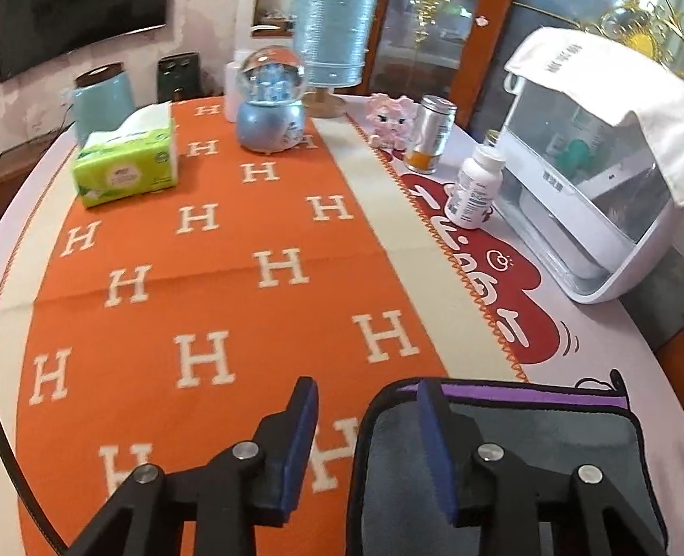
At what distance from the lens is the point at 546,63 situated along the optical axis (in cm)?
28.1

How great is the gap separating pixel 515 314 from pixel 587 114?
245 mm

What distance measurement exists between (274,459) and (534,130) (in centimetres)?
43.9

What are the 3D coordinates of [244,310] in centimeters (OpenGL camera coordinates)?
(-8.1, -2.6, -27.6)

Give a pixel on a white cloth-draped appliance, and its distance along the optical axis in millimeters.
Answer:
[608, 171], 264 millimeters

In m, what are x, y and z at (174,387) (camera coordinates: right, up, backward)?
(-0.125, -0.079, -0.220)

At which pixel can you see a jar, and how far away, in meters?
[433, 134], 0.441 meters

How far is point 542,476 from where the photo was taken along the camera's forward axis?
0.211ft

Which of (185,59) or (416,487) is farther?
(185,59)

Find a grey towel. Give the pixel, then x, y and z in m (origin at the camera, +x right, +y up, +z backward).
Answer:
[542,459], at (0.156, -0.140, -0.204)

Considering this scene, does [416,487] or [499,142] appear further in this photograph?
[499,142]

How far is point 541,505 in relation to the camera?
57 millimetres

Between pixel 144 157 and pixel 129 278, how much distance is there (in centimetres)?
15.2

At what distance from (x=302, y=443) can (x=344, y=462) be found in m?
0.14

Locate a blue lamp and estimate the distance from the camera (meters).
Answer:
(335, 44), 0.468 meters

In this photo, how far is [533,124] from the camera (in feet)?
1.13

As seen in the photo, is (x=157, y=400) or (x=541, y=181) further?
(x=541, y=181)

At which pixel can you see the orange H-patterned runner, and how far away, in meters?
(211,281), 0.292 meters

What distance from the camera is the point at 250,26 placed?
1364 millimetres

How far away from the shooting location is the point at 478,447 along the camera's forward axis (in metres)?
0.07

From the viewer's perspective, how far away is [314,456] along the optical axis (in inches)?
8.01

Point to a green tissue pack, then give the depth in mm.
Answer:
(128, 162), 325 mm

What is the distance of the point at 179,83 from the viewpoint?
52.06 inches
